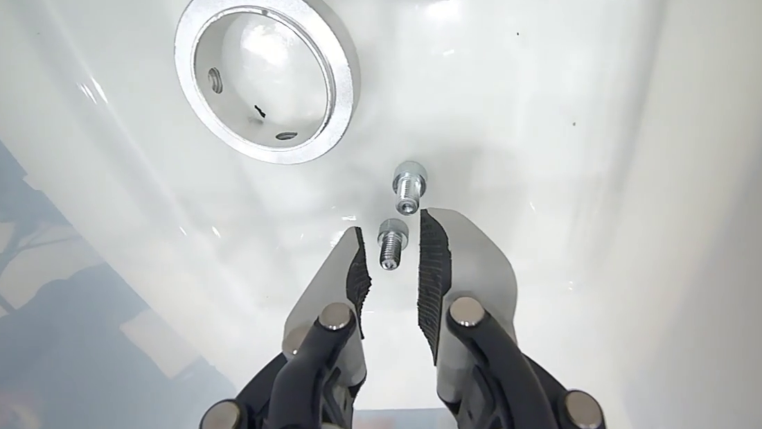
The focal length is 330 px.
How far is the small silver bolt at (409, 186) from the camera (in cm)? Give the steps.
True size ≈ 2.0 cm
Opposite edges: (407, 215), (411, 160)
Apparent size = √((411 - 407)² + (215 - 160)²) = 55 px
Depth = focal length × true size / apparent size = 330 × 2.0 / 55 = 12.0 cm
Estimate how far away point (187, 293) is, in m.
0.172
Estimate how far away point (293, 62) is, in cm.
9.9
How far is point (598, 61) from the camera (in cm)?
9.7
